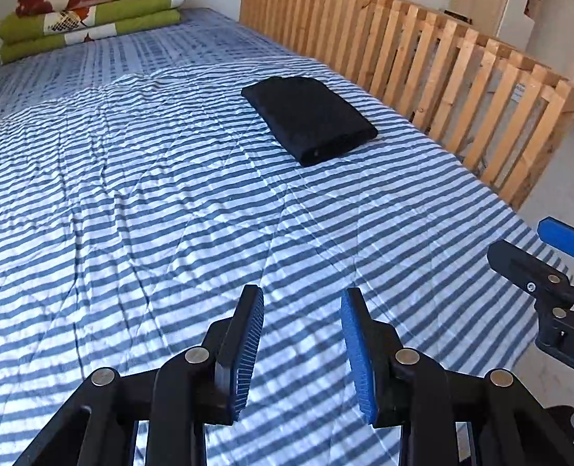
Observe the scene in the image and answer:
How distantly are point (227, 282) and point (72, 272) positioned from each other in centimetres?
20.0

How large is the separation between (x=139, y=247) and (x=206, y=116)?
0.34 meters

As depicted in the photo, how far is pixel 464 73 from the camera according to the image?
22.53 inches

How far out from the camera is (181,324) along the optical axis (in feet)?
1.04

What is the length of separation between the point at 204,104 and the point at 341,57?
20.88 inches

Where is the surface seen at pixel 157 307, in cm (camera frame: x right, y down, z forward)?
(-14.3, 8.4, 32.4)

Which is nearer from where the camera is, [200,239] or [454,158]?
[200,239]

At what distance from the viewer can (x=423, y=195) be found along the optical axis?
514mm

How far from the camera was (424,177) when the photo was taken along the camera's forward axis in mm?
550

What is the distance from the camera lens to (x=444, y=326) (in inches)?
13.81

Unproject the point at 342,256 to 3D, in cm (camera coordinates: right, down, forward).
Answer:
(7.1, 3.1, 40.7)

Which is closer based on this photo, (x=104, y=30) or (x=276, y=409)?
(x=276, y=409)

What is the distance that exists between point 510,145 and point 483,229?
0.23m

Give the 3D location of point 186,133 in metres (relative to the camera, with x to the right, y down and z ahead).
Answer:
(-0.187, -0.180, 0.544)

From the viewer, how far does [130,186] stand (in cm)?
43.6

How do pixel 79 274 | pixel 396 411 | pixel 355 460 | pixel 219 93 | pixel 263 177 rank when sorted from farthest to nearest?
pixel 219 93, pixel 263 177, pixel 79 274, pixel 355 460, pixel 396 411

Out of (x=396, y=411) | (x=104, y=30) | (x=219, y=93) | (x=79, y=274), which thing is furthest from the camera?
(x=104, y=30)

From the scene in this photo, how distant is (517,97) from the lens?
1.655 ft

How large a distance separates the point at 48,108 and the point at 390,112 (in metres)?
0.86

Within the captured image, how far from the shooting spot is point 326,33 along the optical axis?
3.007 ft

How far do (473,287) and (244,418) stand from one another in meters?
0.34

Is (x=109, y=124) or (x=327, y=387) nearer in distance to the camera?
(x=327, y=387)

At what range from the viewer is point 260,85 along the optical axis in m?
0.65
